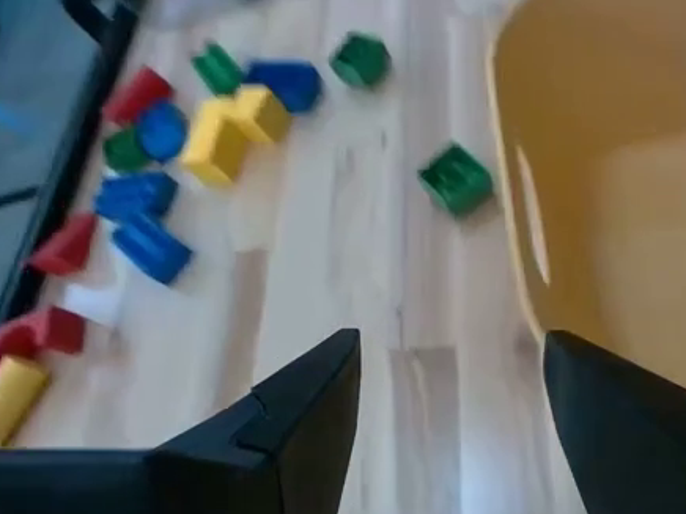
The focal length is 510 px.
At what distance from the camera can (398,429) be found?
0.263 m

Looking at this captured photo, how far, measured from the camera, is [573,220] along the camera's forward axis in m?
0.257

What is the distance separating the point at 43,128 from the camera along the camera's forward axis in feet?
8.201

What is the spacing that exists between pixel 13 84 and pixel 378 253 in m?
3.174

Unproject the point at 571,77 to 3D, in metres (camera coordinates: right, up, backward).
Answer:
(0.105, 0.083, -0.224)

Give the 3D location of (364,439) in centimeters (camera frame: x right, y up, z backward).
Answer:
(1.2, -9.7, -27.0)

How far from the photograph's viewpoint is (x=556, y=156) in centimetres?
24.3

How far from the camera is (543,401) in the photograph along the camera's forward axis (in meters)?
0.236

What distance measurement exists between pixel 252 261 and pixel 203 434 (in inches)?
11.91

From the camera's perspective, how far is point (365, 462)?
0.864 feet

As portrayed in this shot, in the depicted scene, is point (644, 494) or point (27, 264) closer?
point (644, 494)

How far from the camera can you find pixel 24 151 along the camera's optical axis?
2.472 metres

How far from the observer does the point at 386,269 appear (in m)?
0.312

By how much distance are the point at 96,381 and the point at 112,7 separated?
433mm

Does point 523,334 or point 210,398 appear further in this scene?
point 210,398

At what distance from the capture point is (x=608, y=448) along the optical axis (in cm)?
7.4

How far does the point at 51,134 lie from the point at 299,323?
2.531m

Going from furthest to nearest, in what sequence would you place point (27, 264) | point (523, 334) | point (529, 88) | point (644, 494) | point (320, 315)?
1. point (27, 264)
2. point (320, 315)
3. point (523, 334)
4. point (529, 88)
5. point (644, 494)

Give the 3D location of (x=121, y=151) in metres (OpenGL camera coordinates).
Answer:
(-0.185, 0.089, -0.458)

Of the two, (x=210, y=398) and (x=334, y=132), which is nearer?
(x=210, y=398)

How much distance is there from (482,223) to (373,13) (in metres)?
0.237

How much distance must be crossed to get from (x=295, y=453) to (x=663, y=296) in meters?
0.227

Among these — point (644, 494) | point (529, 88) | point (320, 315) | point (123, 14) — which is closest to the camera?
point (644, 494)
